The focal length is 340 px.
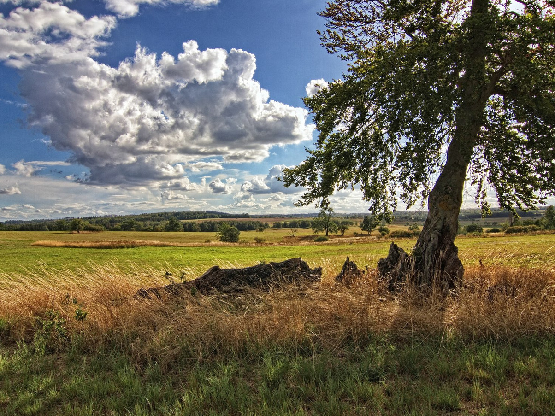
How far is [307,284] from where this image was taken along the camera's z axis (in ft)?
31.8

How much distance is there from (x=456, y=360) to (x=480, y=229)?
290 ft

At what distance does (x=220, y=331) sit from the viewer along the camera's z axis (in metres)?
6.53

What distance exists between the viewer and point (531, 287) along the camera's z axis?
949 cm

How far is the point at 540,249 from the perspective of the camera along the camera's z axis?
25.8 metres

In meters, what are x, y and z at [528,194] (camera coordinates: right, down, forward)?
(7.64, -0.44, 10.77)

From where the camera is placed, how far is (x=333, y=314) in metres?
7.26

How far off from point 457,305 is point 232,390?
5615 millimetres

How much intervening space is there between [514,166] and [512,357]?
6.44 m

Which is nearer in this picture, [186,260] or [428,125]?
[428,125]

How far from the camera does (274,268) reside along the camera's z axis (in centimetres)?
1033

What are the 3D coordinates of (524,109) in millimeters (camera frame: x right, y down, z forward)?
(5991, -2413, 8486)

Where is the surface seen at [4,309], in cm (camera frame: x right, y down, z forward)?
(-713, 264, 871)

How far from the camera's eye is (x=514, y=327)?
6720 mm

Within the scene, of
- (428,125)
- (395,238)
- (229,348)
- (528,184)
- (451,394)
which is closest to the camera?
(451,394)

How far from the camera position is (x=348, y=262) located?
36.9 ft

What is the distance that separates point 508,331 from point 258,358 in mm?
4621

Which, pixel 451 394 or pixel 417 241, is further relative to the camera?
pixel 417 241

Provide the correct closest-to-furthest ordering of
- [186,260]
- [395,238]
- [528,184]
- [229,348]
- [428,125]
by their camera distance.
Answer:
[229,348] < [428,125] < [528,184] < [186,260] < [395,238]

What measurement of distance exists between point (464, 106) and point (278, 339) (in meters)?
7.50

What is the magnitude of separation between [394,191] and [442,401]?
8.09 meters

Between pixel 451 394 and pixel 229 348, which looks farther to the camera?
pixel 229 348

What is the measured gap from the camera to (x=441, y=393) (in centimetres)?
440
